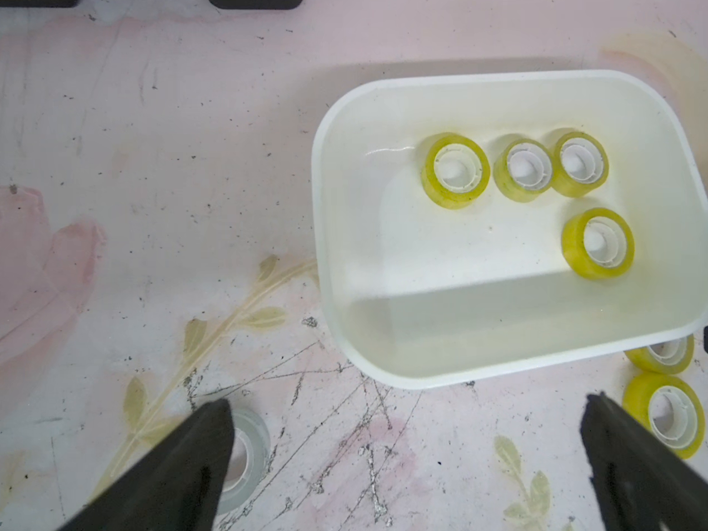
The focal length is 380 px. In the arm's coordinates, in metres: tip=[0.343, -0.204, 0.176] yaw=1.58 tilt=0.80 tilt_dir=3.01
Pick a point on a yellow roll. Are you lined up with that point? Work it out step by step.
Yellow roll: pixel (675, 428)
Going straight down, the gripper lands at: (381, 385)
Error right in the image: about 0.206 m
Error up in the image: about -0.034 m
Image right, in the arm's axes = (cos(yaw), sin(yaw)) = (cos(1.58), sin(1.58)) = (-0.009, 1.000)
Image up, in the arm's axes = (-sin(yaw), cos(yaw)) = (-1.000, -0.009)
Move = error right * image right + error up * image up = 0.206 * (-0.009, 1.000) + (-0.034) * (-1.000, -0.009) = (0.032, 0.206) m
New position = tip + move = (0.343, -0.204) + (0.032, 0.206) = (0.375, 0.002) m
Length of the move = sqrt(0.032^2 + 0.206^2) = 0.208 m
Lined up (within 0.02 m)? 0.208 >= 0.02, so no
